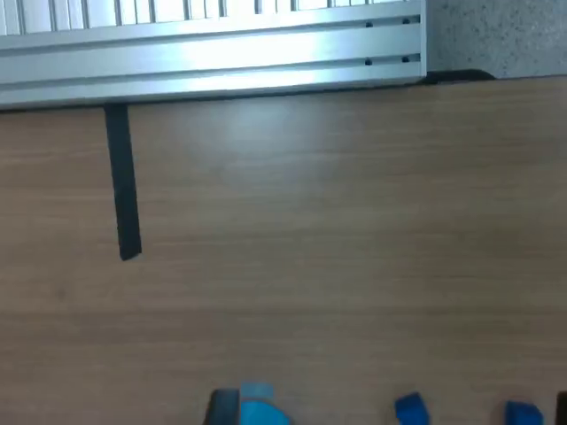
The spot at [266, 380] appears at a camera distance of 56.1 centimetres.
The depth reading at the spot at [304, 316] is 54.6 centimetres.
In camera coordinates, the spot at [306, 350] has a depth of 55.0 centimetres.
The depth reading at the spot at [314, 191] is 52.6 centimetres.
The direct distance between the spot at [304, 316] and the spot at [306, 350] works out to 3.5 centimetres.
